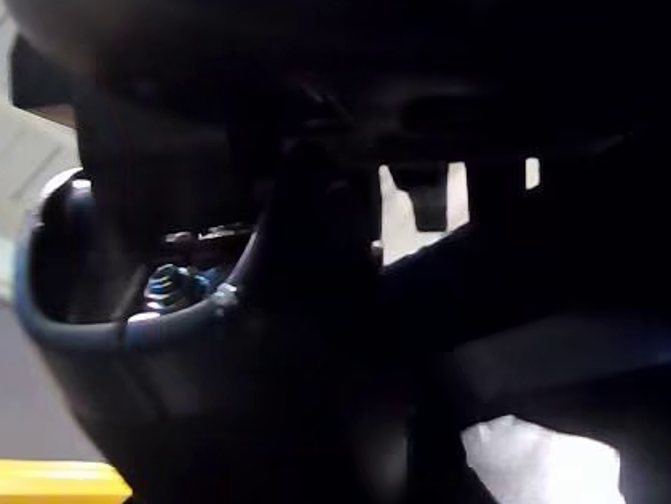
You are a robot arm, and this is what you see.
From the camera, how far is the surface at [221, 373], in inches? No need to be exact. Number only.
3
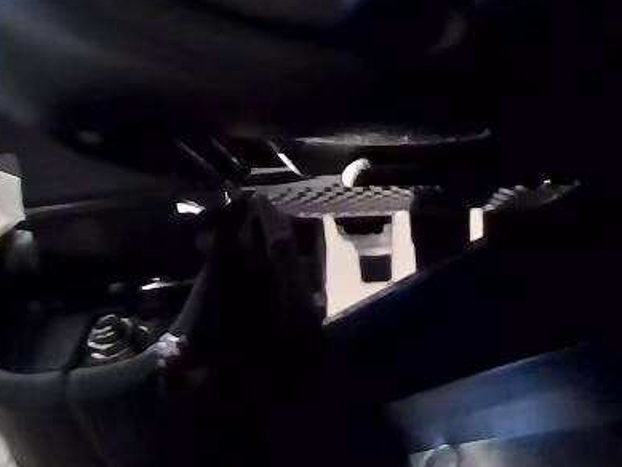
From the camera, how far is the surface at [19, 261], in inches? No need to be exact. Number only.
3
